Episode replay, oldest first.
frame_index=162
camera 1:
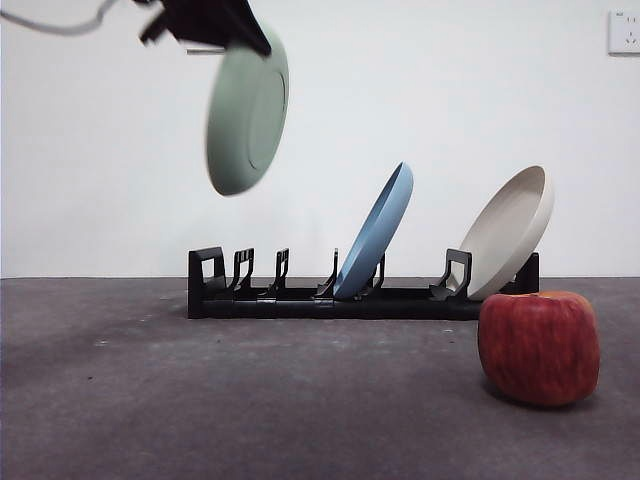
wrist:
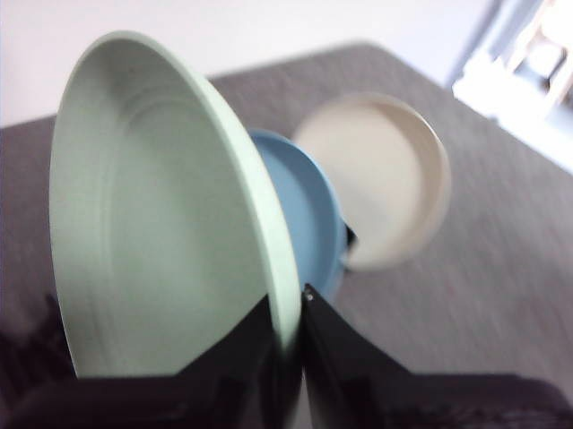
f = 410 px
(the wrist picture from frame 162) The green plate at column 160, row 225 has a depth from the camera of 197 mm.
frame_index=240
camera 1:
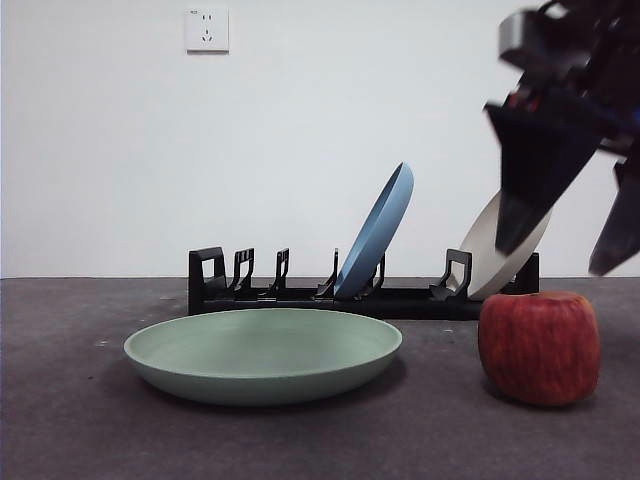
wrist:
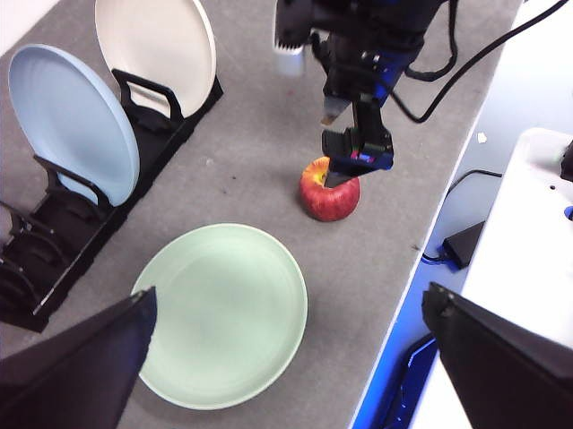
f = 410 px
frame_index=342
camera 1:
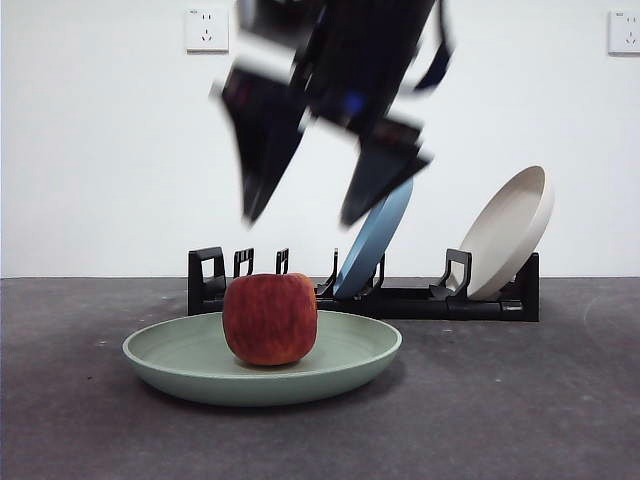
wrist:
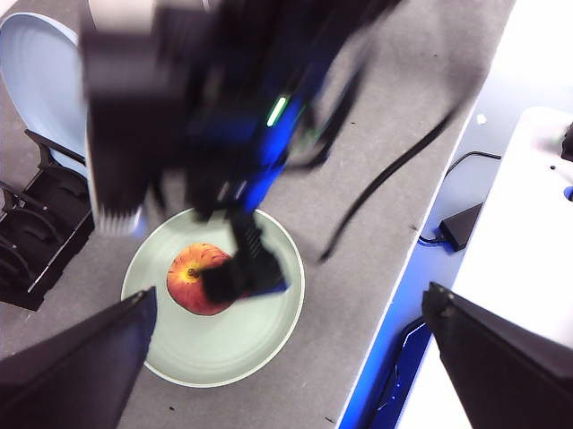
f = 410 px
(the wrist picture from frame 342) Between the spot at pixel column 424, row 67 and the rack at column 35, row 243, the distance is 545 mm.
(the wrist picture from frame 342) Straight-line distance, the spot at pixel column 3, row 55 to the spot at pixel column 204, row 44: 444 mm.
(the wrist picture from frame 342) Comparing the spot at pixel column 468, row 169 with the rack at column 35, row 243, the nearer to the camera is the rack at column 35, row 243.
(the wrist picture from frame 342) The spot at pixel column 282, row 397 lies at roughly 400 mm from the camera.
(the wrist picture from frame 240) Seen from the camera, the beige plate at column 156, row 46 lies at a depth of 562 mm.
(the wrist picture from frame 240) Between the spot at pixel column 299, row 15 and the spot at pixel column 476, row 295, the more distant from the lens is the spot at pixel column 476, row 295.
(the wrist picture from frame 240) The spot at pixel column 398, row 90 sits 570 mm from the camera.
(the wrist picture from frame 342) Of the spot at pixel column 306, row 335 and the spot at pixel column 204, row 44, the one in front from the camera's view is the spot at pixel column 306, row 335.
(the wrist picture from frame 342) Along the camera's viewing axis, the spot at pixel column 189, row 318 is 452 mm out.
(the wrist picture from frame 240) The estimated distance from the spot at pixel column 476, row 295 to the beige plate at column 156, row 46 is 510 mm.
